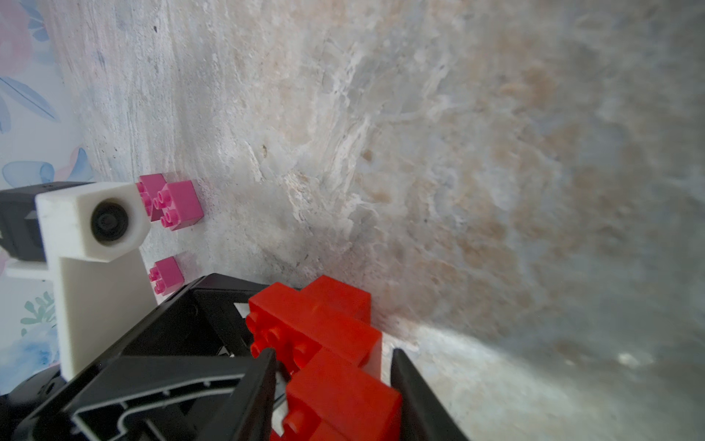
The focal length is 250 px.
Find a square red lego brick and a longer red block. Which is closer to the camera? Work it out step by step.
Square red lego brick: at (343, 405), depth: about 6.9 cm
Longer red block: at (295, 325), depth: about 9.5 cm
Comparison: 6.9 < 9.5
Closer: square red lego brick
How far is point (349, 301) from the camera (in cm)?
11.7
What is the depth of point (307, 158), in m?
0.126
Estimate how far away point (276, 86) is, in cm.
12.7
